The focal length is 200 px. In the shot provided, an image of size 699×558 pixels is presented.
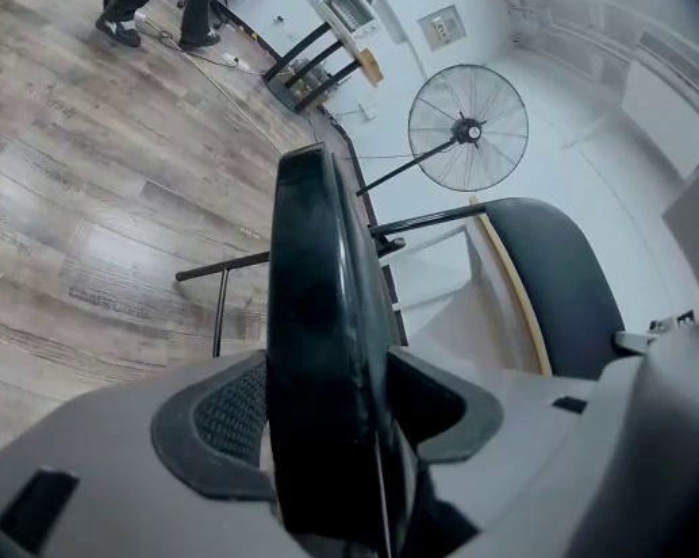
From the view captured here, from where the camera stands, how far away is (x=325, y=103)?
221.1 cm

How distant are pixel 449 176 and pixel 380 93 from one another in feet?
6.922

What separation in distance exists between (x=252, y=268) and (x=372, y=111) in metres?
2.970

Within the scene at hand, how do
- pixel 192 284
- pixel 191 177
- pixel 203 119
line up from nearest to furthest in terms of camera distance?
pixel 192 284, pixel 191 177, pixel 203 119

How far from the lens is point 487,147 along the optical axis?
1.025 m

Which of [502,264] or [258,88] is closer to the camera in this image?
[502,264]

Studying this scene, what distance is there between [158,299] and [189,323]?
0.104 meters

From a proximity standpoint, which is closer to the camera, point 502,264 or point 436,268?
point 502,264

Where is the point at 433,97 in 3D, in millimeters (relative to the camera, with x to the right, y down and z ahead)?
(512, -1029, 879)

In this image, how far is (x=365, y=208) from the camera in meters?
2.230

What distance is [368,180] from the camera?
232.7 cm

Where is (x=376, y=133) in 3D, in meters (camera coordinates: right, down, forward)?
(0.416, -2.048, 2.457)

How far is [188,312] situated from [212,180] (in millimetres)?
507

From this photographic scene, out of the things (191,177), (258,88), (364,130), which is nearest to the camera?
(191,177)

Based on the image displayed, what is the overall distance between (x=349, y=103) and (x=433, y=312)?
2870 mm

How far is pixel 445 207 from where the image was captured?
174.4cm

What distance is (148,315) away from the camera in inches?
14.34

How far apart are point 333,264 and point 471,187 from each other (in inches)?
59.24

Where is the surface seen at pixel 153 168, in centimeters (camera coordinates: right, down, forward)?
(-61.9, -33.7, 42.2)

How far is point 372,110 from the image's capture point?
2.346 meters

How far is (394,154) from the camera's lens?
2.233 meters

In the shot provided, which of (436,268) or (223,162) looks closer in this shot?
(223,162)

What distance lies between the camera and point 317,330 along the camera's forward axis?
0.107 m
